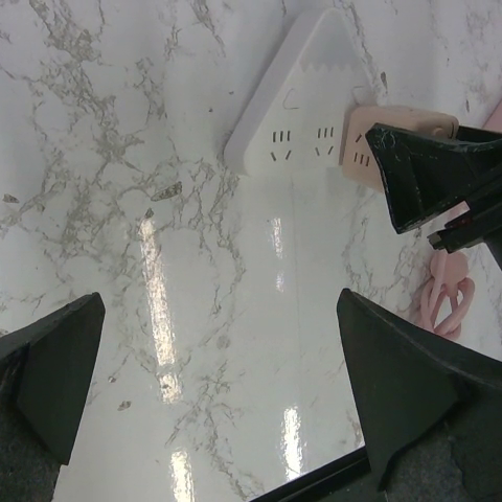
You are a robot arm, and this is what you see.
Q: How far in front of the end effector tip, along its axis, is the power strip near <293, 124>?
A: Approx. 0.187 meters.
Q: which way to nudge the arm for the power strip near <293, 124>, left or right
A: The power strip near <293, 124>? right.
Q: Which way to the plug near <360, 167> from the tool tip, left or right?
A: Going by the photo, right.
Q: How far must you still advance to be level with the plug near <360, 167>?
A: Something like 0.167 meters.
